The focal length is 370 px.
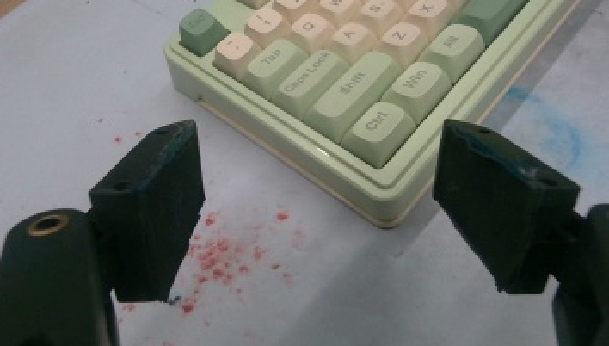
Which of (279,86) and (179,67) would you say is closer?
(279,86)

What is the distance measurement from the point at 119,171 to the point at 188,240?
0.087 ft

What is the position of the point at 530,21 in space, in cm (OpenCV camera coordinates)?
(9.2, -6.1, 15.1)

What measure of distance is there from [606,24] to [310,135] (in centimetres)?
14.4

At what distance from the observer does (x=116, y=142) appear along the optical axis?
0.201m

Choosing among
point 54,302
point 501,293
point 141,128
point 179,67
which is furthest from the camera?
point 141,128

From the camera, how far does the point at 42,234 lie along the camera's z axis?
0.069 meters

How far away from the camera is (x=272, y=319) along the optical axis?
13.3cm

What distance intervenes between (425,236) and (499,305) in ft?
0.103

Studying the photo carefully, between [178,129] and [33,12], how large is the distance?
1.016 ft

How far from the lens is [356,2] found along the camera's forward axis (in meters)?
0.169

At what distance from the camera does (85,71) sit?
0.803 ft

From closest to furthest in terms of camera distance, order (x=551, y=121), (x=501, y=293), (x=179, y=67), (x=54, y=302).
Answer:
(x=54, y=302)
(x=501, y=293)
(x=551, y=121)
(x=179, y=67)

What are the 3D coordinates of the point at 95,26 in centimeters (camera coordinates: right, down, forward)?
(-15.5, -10.9, 27.3)

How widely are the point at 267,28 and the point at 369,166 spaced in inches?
3.20

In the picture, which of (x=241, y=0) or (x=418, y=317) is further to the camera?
(x=241, y=0)

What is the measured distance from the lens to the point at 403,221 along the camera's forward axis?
0.141 meters

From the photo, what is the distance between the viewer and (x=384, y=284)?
131mm

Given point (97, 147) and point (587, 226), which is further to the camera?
point (97, 147)

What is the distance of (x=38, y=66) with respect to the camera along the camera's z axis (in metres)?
0.262

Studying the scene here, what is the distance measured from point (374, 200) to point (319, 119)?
0.037 metres

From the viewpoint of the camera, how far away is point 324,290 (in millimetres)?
135

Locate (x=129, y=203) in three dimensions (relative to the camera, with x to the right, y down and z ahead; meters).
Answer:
(-0.034, 0.006, 0.072)
